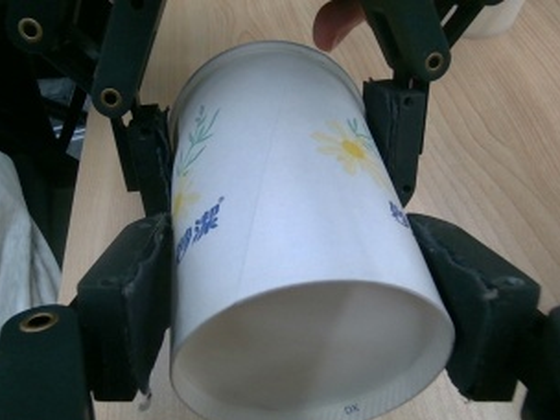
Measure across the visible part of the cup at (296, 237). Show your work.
True size ≈ 4.6 cm
Edge pixels: (176, 239), (412, 237)
Size in pixels = √((412 − 176)² + (239 − 237)²) = 236 px
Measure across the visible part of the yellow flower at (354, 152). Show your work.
True size ≈ 1.6 cm
Edge pixels: (331, 134), (388, 178)
Size in pixels = √((388 − 331)² + (178 − 134)²) = 72 px
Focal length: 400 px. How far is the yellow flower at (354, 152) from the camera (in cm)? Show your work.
Distance = focal length × true size / size in pixels = 400 × 1.6 / 72 = 8.9 cm
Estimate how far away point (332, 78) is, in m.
0.101
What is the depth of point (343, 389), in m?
0.080
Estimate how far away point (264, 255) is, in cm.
6.5
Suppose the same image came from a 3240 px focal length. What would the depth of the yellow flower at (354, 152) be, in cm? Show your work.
Distance = focal length × true size / size in pixels = 3240 × 1.6 / 72 = 72.0 cm
